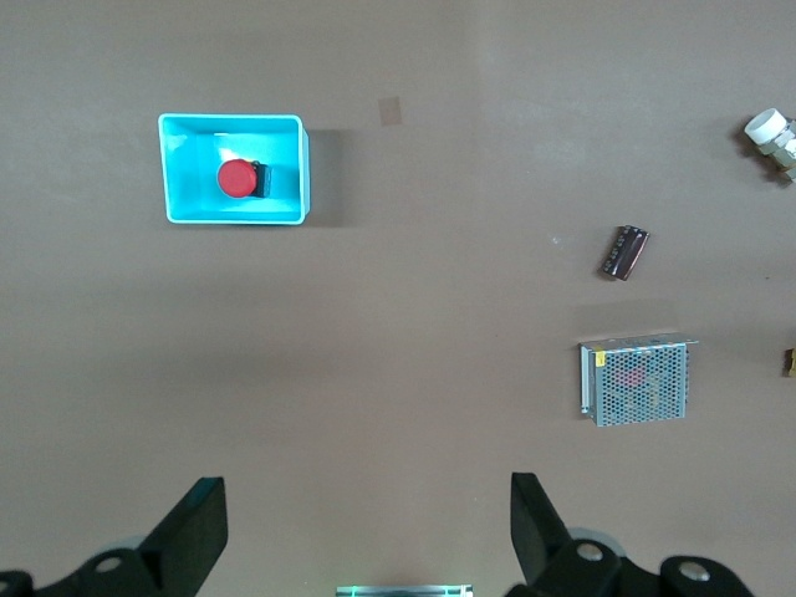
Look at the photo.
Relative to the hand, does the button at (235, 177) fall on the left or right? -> left
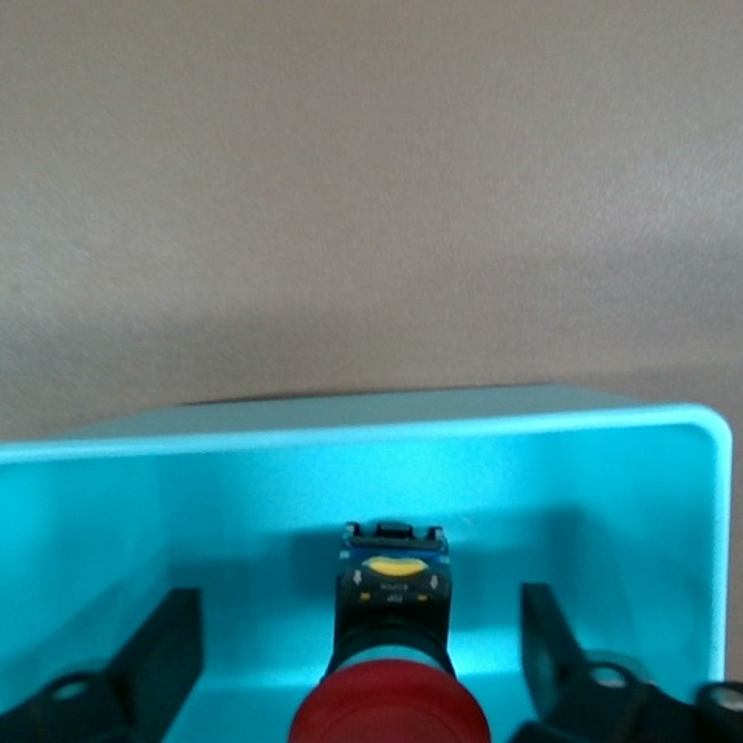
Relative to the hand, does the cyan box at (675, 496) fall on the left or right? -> right
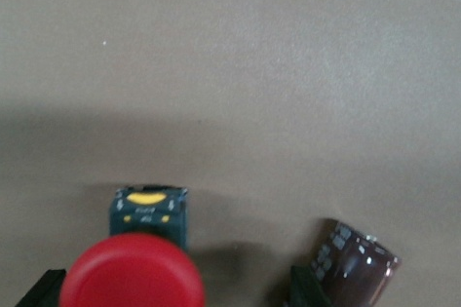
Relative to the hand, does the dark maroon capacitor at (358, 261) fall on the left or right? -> right
